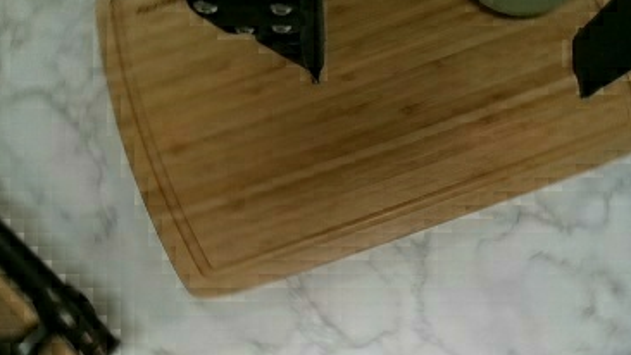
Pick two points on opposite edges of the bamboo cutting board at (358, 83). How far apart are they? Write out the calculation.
Physical size ≈ 39.9 cm
Endpoints: (127, 150), (586, 19)
Apparent size = √((586 − 127)² + (150 − 19)²) = 477 px
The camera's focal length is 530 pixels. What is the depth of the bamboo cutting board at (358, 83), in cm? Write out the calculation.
Distance from the camera = focal length × physical size / apparent size = 530 × 39.9 / 477 = 44.3 cm
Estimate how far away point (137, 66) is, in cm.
44.4
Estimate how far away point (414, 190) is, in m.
0.430
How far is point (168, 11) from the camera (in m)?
0.457
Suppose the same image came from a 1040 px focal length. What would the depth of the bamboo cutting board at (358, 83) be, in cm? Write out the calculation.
Distance from the camera = focal length × physical size / apparent size = 1040 × 39.9 / 477 = 87.0 cm
